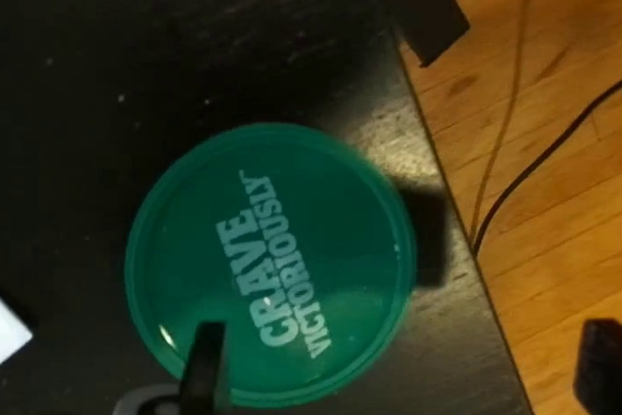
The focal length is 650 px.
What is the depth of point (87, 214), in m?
0.193
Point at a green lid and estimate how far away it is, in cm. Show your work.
Pixel: (282, 261)
Edge pixels: (143, 201), (397, 327)
Span in pixels = √((397 − 143)² + (327 − 201)²) = 284 px
Physical span ≈ 8.8 cm
Depth = focal length × physical span ÷ span in pixels = 650 × 8.8 ÷ 284 = 20.1 cm
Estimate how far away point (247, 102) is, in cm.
18.9
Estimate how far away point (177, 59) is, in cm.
18.4
